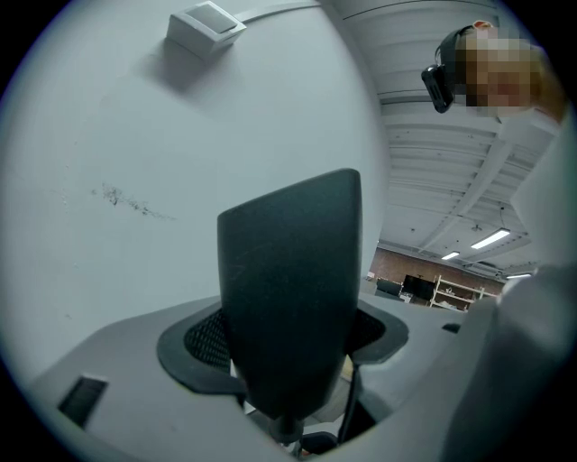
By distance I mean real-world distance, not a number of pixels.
The distance separating the spot at x=200, y=272 and the spot at x=215, y=222 is roughly 83 millimeters.
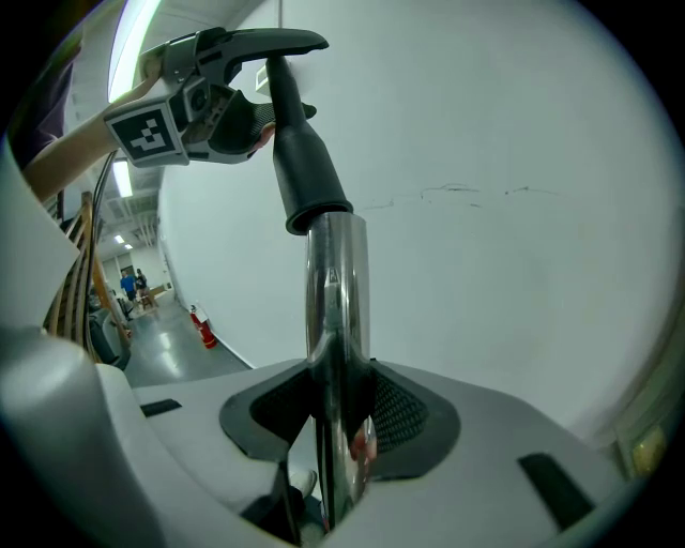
The distance separating the shiny chrome wand at x=337, y=289 and the spot at x=196, y=277 is roughly 1381 millimeters.
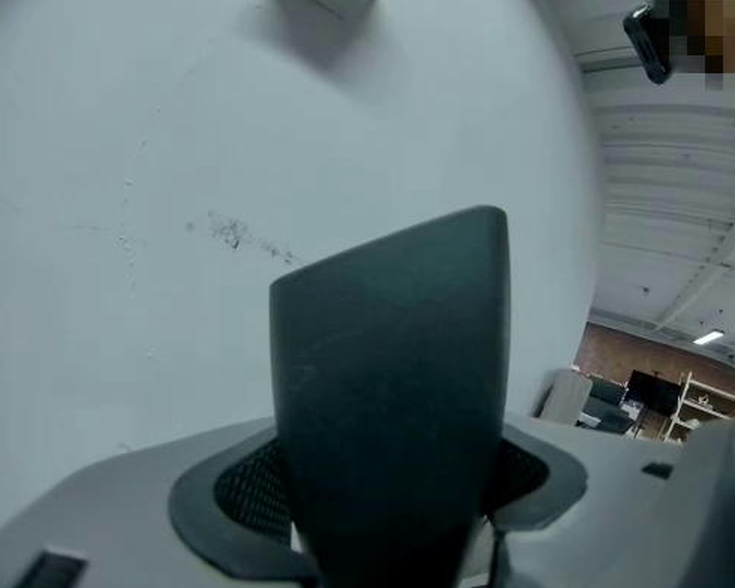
The distance separating the spot at x=380, y=186 and the black tapered nozzle at x=388, y=406 is roughly 192 millimeters.
